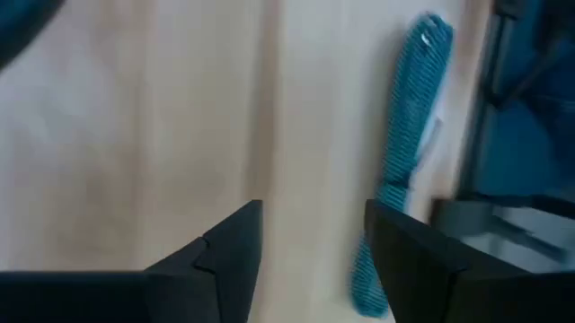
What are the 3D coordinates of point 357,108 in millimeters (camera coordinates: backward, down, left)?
(-149, -29, -35)

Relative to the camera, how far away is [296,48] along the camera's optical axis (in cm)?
13.3

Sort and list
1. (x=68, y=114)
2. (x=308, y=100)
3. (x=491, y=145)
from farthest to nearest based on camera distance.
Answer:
(x=491, y=145) > (x=308, y=100) > (x=68, y=114)

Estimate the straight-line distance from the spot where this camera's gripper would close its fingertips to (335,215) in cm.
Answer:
5.0

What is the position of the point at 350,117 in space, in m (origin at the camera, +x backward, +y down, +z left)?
(-0.149, -0.024, -0.031)

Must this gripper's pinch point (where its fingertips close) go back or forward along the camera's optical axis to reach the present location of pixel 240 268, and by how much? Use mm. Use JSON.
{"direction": "back", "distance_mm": 35}

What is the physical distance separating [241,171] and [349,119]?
0.198ft

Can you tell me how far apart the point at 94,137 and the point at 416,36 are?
0.498 ft

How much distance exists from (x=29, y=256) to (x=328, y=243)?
131 mm

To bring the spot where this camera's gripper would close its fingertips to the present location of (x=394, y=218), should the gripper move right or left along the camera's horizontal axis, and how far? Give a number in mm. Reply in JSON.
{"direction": "right", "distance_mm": 22}

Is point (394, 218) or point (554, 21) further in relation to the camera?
point (554, 21)

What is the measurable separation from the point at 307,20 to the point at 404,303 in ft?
0.392

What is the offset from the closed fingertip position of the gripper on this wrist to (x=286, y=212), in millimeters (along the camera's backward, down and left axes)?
(-36, 5, 12)

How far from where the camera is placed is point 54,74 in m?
0.105

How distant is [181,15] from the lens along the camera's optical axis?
0.379 feet

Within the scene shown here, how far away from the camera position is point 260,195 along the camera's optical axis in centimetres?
14.0

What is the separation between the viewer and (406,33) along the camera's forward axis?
0.152 metres

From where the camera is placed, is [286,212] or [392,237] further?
[286,212]

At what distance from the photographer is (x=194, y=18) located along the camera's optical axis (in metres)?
0.117

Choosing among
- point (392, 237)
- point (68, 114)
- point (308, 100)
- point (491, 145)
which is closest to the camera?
point (392, 237)

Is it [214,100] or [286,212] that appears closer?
[214,100]

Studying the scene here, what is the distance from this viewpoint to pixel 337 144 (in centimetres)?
14.9

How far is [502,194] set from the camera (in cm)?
20.0

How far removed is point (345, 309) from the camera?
17.0cm

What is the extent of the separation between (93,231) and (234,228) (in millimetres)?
76

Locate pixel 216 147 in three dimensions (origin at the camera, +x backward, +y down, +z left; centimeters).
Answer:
(-12.9, -0.7, 3.3)

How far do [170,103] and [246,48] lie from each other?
0.040 meters
